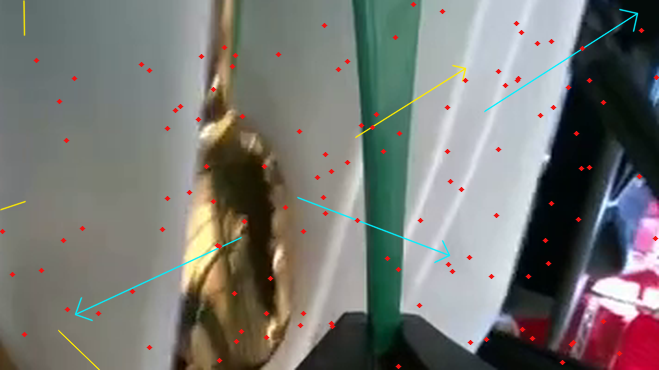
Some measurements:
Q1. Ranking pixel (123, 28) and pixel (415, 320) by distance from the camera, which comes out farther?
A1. pixel (415, 320)

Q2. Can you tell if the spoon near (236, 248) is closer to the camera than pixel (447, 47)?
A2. yes

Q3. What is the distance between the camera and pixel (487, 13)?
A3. approximately 0.197 m

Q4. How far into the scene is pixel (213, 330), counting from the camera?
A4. approximately 0.115 m

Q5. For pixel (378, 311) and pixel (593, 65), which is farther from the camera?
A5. pixel (593, 65)

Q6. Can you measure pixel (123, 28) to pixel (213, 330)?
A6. approximately 0.062 m

